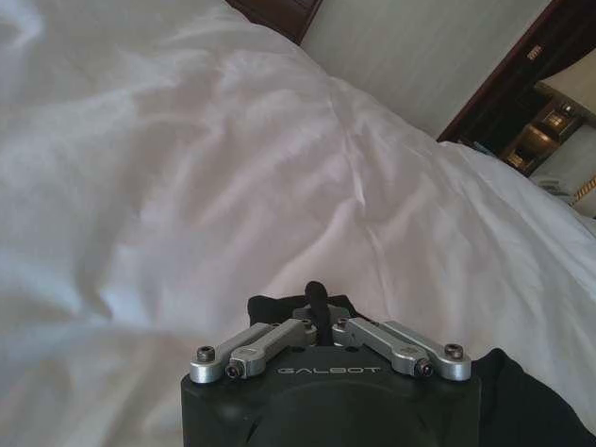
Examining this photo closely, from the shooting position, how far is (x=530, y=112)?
2.99 m

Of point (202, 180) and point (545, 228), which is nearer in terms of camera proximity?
point (202, 180)

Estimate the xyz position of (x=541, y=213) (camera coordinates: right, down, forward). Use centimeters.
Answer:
(67.1, -2.7, 101.8)

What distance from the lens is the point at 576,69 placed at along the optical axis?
1.91m

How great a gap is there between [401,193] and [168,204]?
417 mm

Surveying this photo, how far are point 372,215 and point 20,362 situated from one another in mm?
368

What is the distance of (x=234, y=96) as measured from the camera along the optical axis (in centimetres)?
52.3

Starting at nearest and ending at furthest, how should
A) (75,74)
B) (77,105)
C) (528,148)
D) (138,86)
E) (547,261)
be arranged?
(77,105), (75,74), (138,86), (547,261), (528,148)

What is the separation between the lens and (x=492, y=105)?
3.12 m

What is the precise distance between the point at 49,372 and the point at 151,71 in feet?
1.21

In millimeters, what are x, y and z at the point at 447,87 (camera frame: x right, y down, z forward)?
(1284, -1170, 3198)

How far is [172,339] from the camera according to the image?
209mm

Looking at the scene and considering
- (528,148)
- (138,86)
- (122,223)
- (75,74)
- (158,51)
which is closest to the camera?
(122,223)

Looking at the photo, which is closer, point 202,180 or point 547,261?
point 202,180

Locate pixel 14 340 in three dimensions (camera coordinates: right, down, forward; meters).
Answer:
(-0.123, 0.051, 0.159)

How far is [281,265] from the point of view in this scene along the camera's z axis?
0.29 m

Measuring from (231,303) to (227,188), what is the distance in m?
0.12

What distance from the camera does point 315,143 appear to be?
529mm

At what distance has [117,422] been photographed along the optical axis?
157 millimetres

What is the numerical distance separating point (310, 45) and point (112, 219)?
308.3cm

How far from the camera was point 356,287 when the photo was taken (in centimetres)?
31.3

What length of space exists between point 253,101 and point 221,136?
167 mm

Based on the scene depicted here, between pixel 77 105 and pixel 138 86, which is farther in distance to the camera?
pixel 138 86
